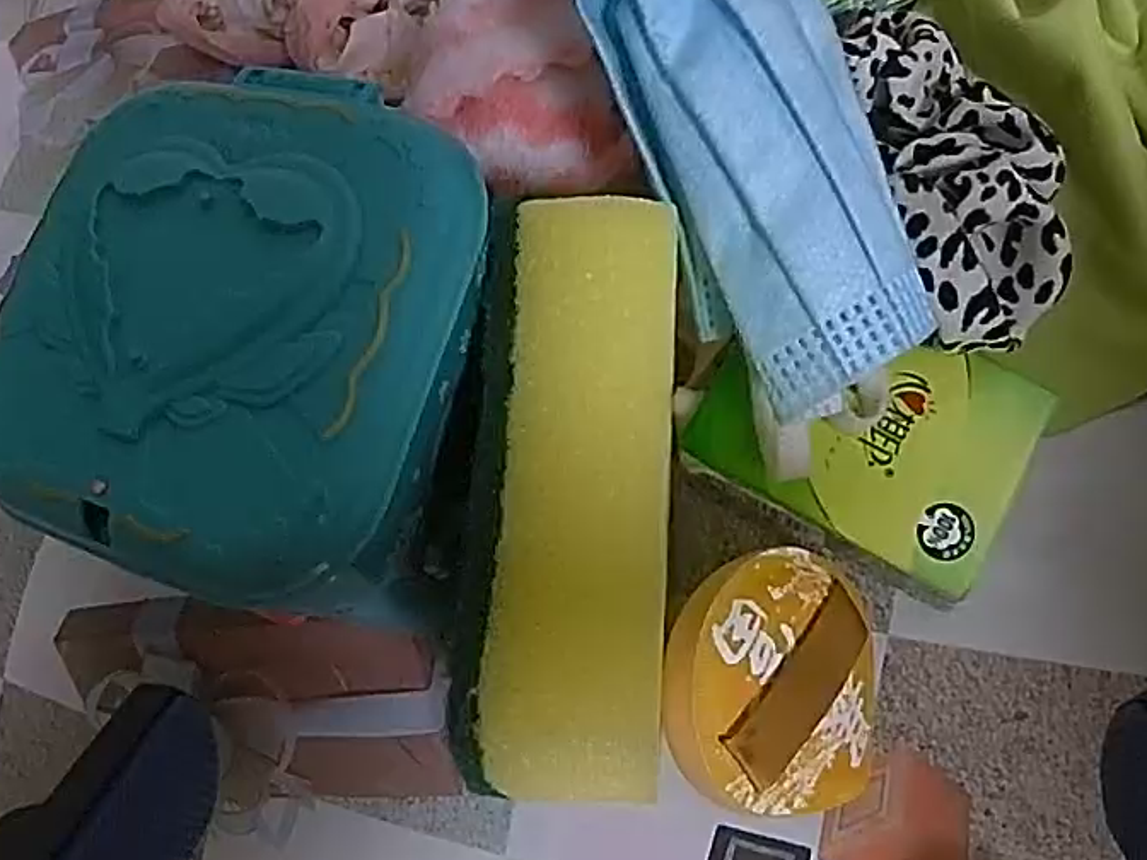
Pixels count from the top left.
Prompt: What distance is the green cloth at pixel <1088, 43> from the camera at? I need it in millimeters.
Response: Somewhere near 210 millimeters.

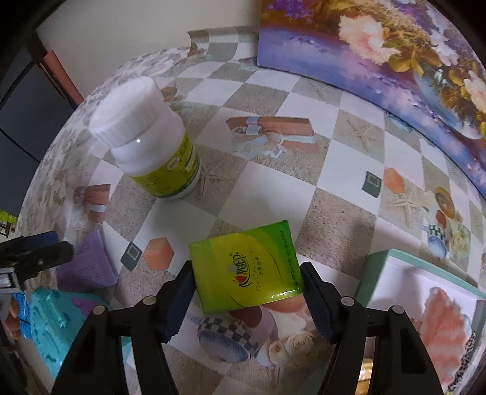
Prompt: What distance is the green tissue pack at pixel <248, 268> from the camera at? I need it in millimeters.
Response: Somewhere near 102 millimeters.

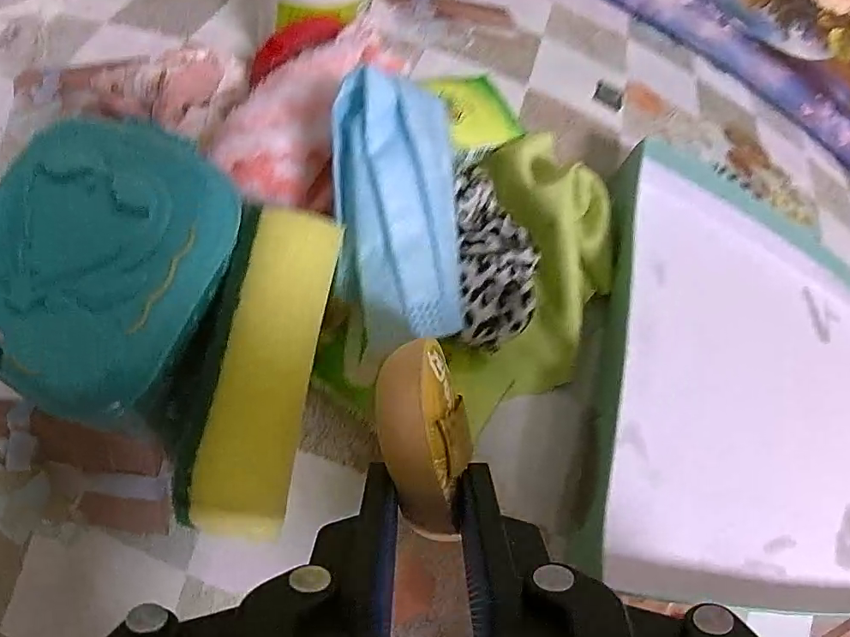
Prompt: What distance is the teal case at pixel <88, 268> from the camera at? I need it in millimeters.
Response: Somewhere near 112 millimeters.

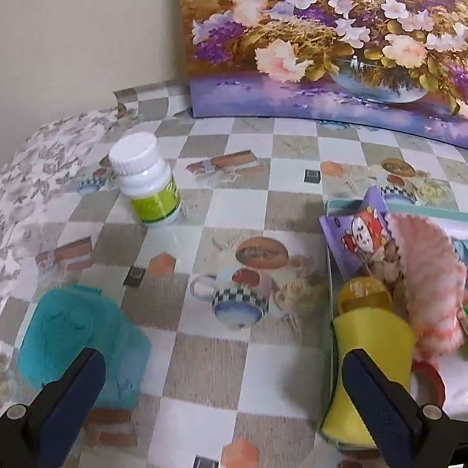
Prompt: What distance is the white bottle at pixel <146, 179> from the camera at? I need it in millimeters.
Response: Somewhere near 266 millimeters.

